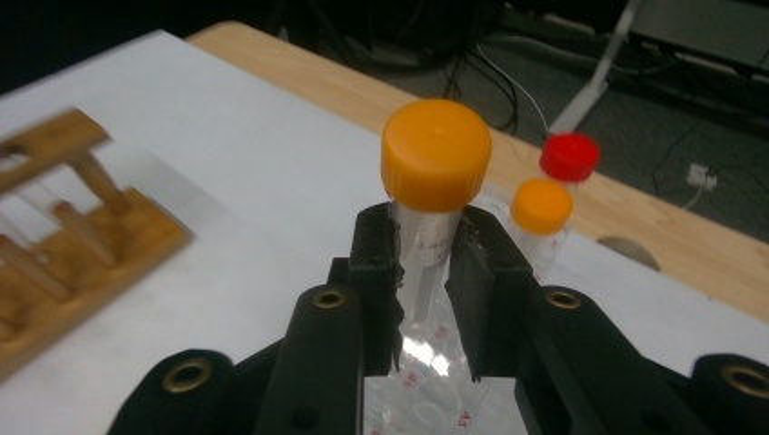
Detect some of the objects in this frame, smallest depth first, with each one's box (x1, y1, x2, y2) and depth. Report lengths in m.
- orange-capped bottle: [381, 100, 492, 324], 0.071 m
- clear plastic container: [365, 100, 492, 435], 0.071 m
- clear plastic container: [510, 178, 573, 281], 0.144 m
- wooden test tube rack: [0, 109, 189, 381], 0.219 m

